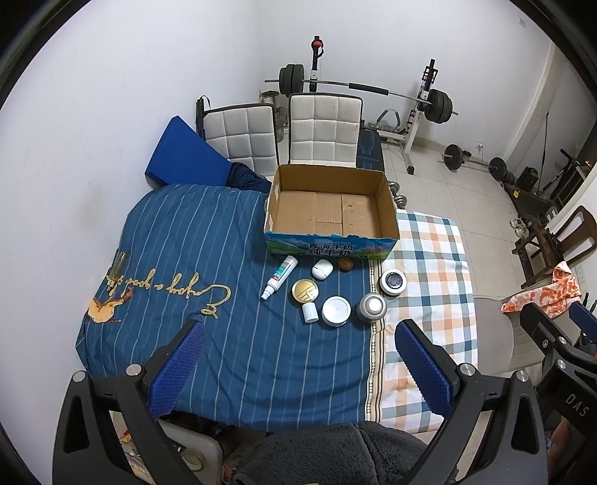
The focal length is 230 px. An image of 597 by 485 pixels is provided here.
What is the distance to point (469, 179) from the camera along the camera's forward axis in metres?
1.895

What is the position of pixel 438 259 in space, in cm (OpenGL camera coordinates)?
(42.4, -1.9, -61.0)

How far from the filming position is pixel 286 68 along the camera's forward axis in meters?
1.351

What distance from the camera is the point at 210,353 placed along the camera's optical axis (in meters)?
0.480

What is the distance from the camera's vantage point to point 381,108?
1786 mm

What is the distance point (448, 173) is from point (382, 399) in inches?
90.99

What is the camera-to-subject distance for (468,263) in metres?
1.393

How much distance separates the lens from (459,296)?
21.73 inches

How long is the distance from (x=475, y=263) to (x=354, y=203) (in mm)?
1389

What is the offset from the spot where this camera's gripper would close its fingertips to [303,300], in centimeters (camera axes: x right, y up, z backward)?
(0.6, -7.7, -40.5)

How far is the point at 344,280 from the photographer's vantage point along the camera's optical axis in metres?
0.584

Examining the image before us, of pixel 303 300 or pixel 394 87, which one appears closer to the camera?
pixel 303 300

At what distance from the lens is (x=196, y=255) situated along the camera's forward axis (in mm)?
606

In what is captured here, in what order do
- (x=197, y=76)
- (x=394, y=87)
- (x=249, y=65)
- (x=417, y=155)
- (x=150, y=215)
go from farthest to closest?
(x=417, y=155), (x=394, y=87), (x=249, y=65), (x=197, y=76), (x=150, y=215)

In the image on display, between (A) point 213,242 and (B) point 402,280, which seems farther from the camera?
(A) point 213,242

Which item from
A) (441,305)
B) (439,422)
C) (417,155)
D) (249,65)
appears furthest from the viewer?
(417,155)

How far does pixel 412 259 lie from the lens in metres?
0.611

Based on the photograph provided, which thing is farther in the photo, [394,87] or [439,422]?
[394,87]

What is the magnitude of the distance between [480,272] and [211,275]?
5.922 ft

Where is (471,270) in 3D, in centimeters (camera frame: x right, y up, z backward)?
(128.6, -13.2, -136.7)

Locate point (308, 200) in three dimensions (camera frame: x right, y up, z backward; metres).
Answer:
(0.026, 0.164, -0.709)

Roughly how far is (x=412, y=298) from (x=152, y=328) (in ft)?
2.301

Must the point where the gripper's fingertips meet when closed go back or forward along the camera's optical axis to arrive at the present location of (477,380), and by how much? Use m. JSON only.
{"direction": "back", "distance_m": 0.075}

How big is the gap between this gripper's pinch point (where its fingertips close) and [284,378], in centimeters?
41.2

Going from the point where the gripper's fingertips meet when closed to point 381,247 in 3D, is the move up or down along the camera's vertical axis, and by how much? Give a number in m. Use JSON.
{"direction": "up", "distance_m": 0.049}

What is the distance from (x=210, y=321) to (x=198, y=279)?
125 mm

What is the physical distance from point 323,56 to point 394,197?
1.407 m
